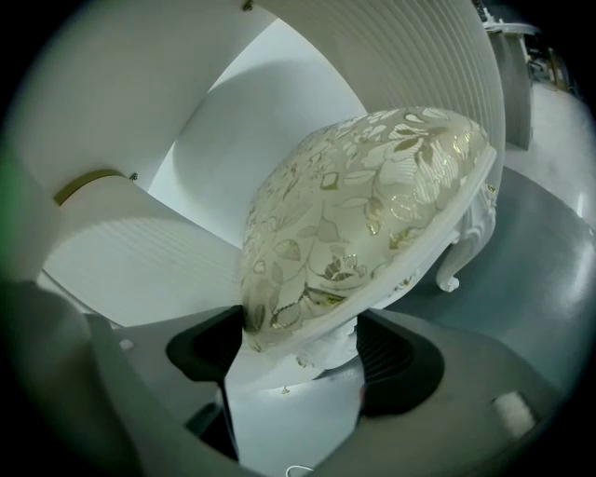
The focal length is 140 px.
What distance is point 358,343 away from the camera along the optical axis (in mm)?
73

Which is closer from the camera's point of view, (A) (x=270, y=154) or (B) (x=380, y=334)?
(B) (x=380, y=334)

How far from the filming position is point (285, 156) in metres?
0.43

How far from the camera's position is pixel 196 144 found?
34.8cm

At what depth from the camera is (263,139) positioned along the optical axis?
0.39 meters

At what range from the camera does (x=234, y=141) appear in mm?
371

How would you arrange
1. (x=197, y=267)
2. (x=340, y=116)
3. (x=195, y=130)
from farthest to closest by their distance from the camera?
(x=340, y=116), (x=195, y=130), (x=197, y=267)

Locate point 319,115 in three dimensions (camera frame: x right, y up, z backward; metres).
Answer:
(0.072, 0.399, -0.371)

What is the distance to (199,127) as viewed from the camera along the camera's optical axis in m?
0.32

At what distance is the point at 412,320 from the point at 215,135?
562mm

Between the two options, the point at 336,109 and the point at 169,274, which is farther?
the point at 336,109

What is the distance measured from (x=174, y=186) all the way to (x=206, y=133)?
0.737ft

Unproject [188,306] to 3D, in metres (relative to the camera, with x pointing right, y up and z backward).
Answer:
(-0.156, -0.099, -0.159)

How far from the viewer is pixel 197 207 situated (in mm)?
462

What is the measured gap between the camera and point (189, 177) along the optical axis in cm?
39.9

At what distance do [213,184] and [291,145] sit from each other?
0.30 meters

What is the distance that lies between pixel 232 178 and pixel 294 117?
285mm
